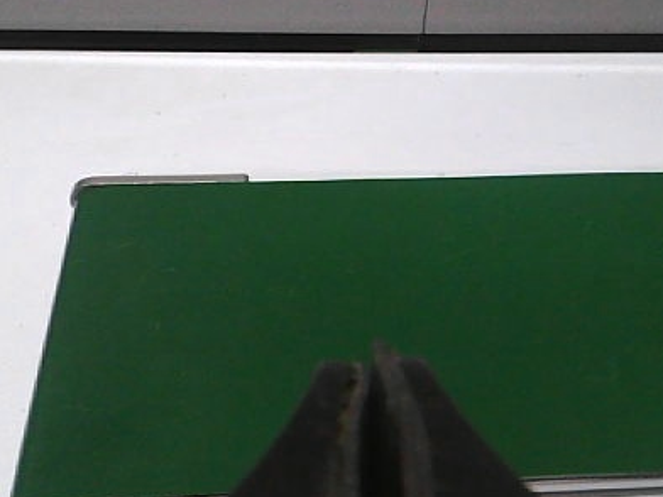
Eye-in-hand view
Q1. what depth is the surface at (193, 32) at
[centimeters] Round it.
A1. About 56cm

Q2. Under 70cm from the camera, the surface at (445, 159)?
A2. Yes

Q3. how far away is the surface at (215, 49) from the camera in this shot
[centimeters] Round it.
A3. About 56cm

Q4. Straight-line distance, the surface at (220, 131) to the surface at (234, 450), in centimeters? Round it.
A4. About 26cm

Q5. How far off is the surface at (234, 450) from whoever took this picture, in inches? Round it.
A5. About 12in

